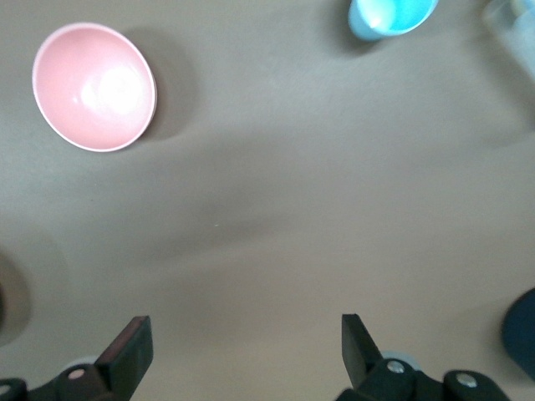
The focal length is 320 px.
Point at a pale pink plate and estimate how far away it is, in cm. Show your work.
Location: (92, 78)
Opposite edges: (52, 128), (134, 46)
Size in the image = √((134 − 52)² + (128 − 46)²) = 116 px
True size ≈ 13.6 cm
Distance from the camera = focal length × true size ÷ size in the image = 320 × 13.6 ÷ 116 = 37.5 cm
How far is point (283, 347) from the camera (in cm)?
50.9
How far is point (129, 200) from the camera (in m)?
0.44
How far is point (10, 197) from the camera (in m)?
0.44
